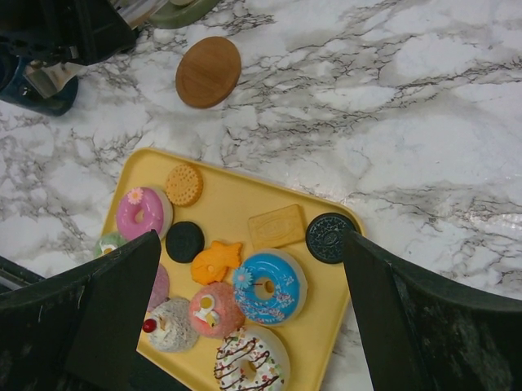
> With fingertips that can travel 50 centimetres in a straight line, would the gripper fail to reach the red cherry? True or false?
false
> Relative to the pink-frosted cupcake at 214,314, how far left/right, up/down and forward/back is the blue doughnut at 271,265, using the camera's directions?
5.2 centimetres to the right, 4.8 centimetres up and 1.3 centimetres back
